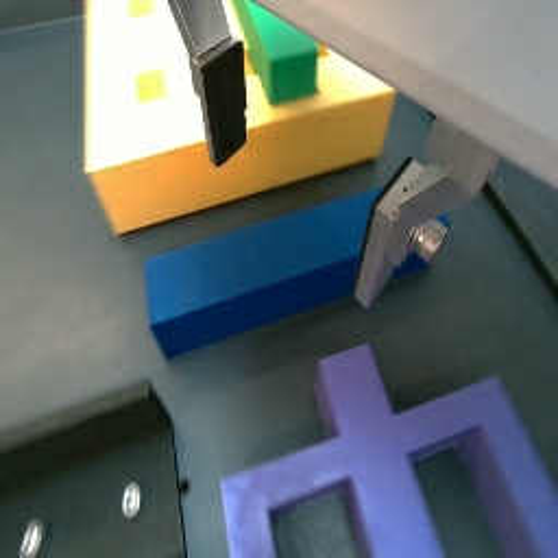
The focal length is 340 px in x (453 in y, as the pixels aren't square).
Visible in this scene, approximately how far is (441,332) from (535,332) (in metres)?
0.065

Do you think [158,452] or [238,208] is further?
[238,208]

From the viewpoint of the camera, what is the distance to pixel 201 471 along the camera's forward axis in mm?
196

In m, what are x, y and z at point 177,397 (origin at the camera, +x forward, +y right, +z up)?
(0.215, -0.060, -0.057)

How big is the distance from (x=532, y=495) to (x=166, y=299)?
20.4cm

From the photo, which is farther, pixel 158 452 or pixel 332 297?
pixel 332 297

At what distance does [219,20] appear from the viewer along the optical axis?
5.98 inches

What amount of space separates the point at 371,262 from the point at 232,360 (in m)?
0.122

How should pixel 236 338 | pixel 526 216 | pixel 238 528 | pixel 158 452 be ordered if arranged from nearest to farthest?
1. pixel 238 528
2. pixel 158 452
3. pixel 236 338
4. pixel 526 216

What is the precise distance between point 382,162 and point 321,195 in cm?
6.5

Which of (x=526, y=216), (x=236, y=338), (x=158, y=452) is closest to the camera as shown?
(x=158, y=452)

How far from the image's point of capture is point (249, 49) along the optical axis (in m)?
0.284

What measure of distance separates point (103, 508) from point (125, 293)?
109mm

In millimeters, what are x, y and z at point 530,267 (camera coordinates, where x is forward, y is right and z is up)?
(256, 196, 7)

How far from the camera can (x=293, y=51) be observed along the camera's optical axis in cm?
23.6

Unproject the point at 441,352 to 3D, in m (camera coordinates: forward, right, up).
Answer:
(0.227, 0.113, -0.037)

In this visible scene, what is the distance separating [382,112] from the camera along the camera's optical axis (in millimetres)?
271

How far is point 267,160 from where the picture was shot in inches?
10.49

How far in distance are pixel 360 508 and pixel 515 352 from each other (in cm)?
14.6

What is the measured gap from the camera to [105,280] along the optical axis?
0.828 feet

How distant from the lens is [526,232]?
0.842 ft

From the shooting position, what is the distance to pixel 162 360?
22.5cm

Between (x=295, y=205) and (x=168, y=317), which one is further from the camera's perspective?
(x=295, y=205)
